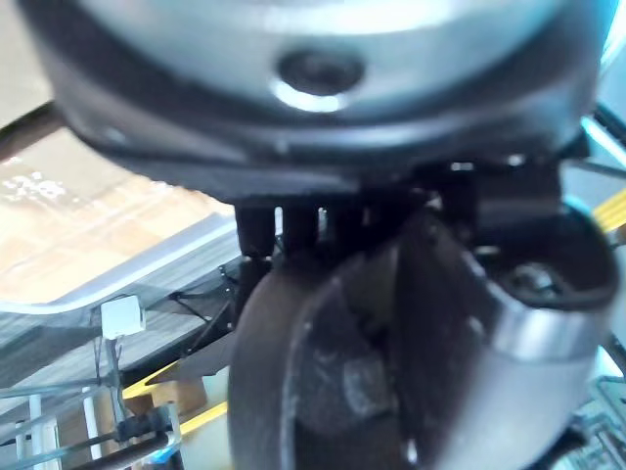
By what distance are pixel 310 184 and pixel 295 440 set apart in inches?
2.47

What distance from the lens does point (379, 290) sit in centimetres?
6.7

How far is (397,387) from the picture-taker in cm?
6.3

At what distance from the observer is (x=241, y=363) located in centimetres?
8.4

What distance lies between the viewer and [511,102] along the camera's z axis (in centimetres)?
4.1

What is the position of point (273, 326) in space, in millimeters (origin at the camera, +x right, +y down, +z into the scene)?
(-14, 20, 78)

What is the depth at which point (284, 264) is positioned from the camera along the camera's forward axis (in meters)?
0.093

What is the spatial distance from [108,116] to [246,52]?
0.026m

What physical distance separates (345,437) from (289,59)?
76 mm

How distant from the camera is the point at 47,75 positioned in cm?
4.7

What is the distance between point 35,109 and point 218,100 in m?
0.216

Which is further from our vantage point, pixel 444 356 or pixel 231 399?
pixel 231 399

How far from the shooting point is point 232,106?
46 millimetres

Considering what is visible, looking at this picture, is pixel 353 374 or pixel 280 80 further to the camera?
pixel 353 374

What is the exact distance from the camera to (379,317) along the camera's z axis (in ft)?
0.221

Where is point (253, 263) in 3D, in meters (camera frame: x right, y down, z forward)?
(-0.030, 0.005, 0.122)

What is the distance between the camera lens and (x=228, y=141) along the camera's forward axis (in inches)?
1.90

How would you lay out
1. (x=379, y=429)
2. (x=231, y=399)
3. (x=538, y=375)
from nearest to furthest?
1. (x=538, y=375)
2. (x=379, y=429)
3. (x=231, y=399)

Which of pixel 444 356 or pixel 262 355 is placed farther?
pixel 262 355

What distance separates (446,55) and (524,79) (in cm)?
1.2

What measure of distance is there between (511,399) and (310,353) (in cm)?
4.0

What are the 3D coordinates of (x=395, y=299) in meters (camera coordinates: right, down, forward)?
(0.015, 0.010, 0.064)

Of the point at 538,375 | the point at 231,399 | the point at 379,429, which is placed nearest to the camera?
the point at 538,375
